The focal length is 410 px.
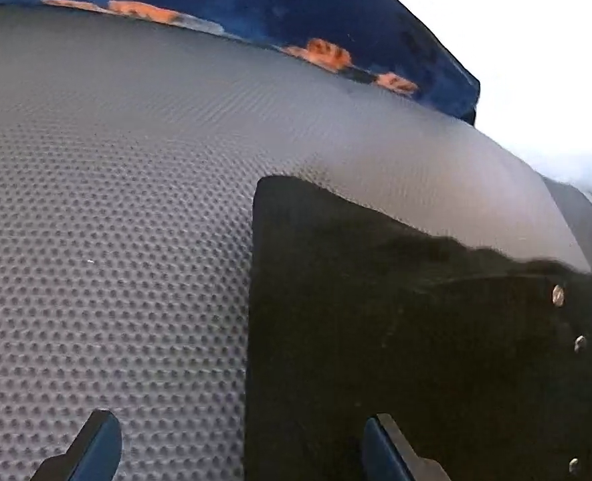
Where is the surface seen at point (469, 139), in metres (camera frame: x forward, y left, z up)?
(0.534, -0.245, 0.147)

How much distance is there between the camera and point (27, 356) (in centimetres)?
13.4

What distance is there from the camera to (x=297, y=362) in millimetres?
173

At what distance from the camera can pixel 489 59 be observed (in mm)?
552

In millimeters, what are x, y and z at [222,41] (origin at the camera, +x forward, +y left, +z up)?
(378, 66, 203)

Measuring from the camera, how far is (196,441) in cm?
14.5

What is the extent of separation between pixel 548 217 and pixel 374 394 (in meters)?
0.522

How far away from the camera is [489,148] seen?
1.852 ft

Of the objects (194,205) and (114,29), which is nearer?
(194,205)

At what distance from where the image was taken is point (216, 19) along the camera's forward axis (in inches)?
13.91

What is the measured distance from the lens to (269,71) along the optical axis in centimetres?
37.4

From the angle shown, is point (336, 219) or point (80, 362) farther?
point (336, 219)

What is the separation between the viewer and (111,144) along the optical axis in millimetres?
227

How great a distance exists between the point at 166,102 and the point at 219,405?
21.4 cm

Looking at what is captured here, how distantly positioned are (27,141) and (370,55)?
1.174 feet

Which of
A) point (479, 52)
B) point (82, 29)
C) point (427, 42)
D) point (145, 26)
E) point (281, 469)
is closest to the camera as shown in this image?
point (281, 469)

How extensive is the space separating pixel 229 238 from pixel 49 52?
0.222 metres

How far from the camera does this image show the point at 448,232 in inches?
13.33

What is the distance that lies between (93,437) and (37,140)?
0.630ft

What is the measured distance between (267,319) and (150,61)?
0.801 feet

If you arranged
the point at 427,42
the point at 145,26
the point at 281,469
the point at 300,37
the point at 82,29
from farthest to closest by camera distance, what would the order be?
the point at 427,42, the point at 300,37, the point at 145,26, the point at 82,29, the point at 281,469

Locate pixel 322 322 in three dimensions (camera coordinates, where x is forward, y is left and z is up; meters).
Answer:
(0.185, -0.012, -0.037)

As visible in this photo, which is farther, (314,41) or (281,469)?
(314,41)
